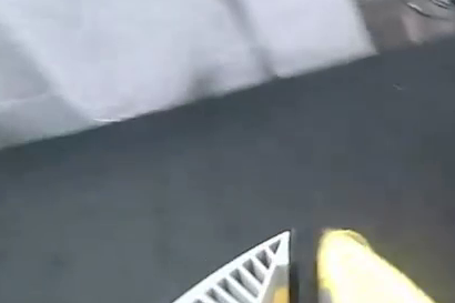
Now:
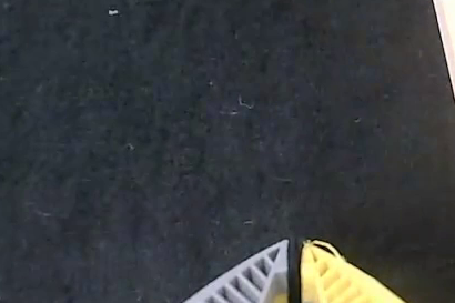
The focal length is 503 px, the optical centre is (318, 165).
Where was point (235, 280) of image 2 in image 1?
on the gripper
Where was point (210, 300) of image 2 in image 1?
on the gripper
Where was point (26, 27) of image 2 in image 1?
out of view
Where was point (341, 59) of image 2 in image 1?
out of view
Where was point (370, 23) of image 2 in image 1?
out of view
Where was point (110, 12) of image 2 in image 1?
out of view
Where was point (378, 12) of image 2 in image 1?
out of view
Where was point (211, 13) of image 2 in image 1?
out of view
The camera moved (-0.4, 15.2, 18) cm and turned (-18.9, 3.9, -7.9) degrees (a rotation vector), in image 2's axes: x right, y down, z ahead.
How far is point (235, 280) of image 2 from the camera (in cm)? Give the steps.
In image 1: it moves with the camera, so can't triangulate
Depth by eye ≈ 11.0 cm
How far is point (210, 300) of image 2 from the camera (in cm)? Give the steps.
In image 1: it moves with the camera, so can't triangulate
Depth by eye ≈ 10.2 cm
